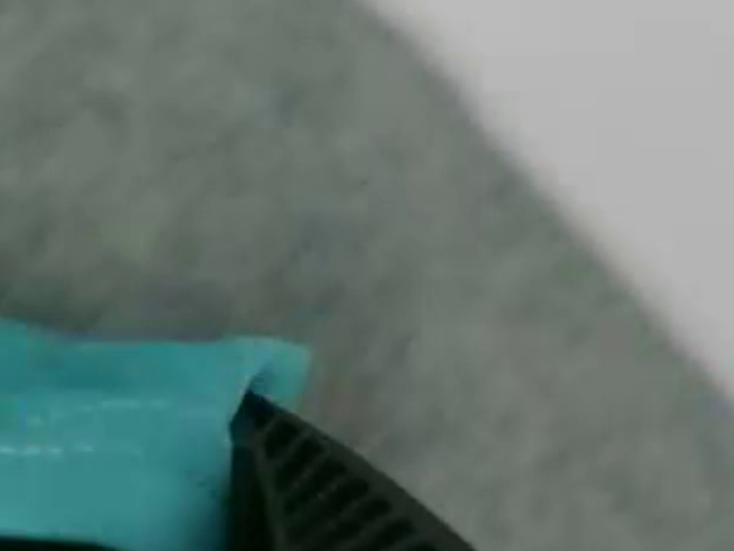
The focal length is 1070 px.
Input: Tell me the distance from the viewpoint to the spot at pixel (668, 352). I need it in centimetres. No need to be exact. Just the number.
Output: 42
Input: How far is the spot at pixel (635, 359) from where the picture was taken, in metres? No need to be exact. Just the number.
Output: 0.41
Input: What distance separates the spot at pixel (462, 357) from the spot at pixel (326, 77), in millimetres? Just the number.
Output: 100
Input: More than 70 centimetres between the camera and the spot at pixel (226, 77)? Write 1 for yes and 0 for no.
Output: 0
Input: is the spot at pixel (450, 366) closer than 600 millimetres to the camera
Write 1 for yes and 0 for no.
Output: 1
